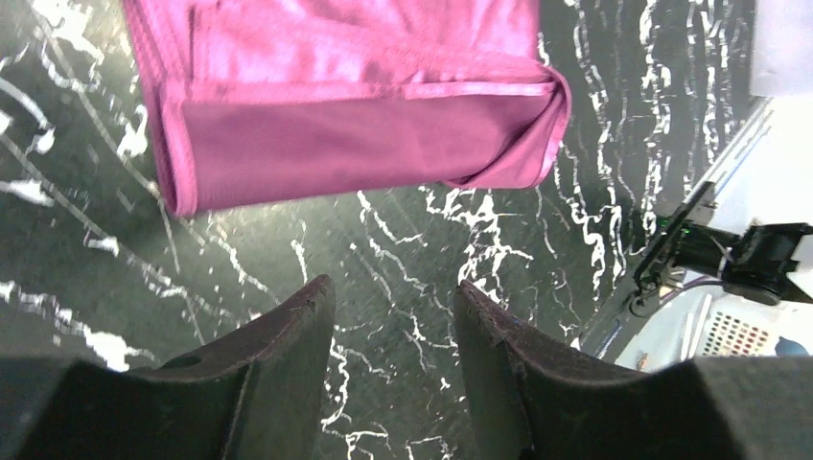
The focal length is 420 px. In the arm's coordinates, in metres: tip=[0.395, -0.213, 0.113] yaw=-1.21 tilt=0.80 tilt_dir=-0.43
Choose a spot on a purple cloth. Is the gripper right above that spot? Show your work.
Purple cloth: at (317, 96)
Going straight down, the gripper lands at: (284, 215)
Gap right in the picture ≈ 0.023 m
Gap up in the picture ≈ 0.062 m
Picture right, in the arm's axes = (cos(yaw), sin(yaw)) = (cos(-1.21), sin(-1.21)) = (0.353, -0.936)
Picture up, in the arm's axes = (-sin(yaw), cos(yaw)) = (0.936, 0.353)
Move = gap right × picture right + gap up × picture up = 0.023 × (0.353, -0.936) + 0.062 × (0.936, 0.353) = (0.066, 0.000) m
Goal = tip + move = (0.395, -0.213) + (0.066, 0.000) = (0.461, -0.213) m
Distance to move = √(0.066² + 0.000²) = 0.066 m
Lined up (within 0.02 m)? 0.066 ≥ 0.02, so no
